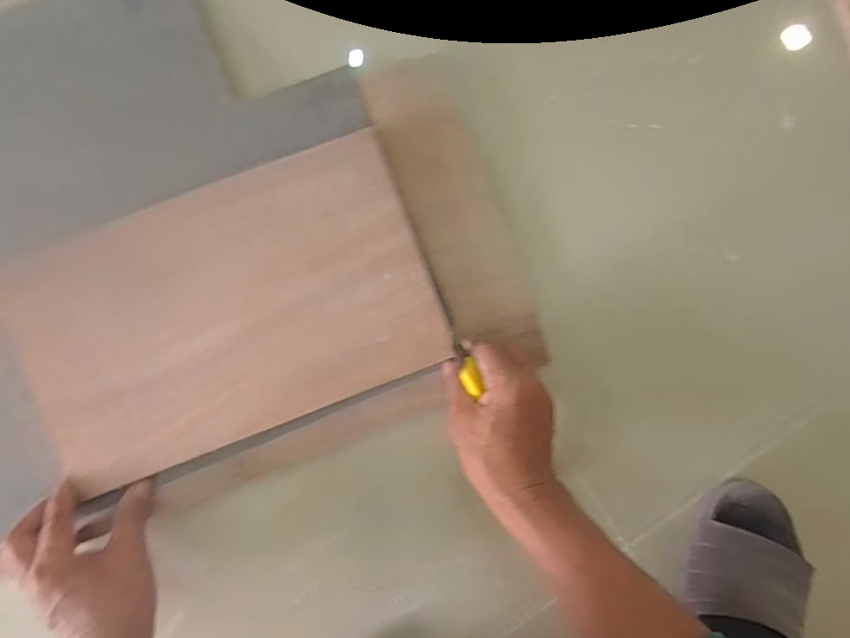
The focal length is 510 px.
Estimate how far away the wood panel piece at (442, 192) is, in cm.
44.8
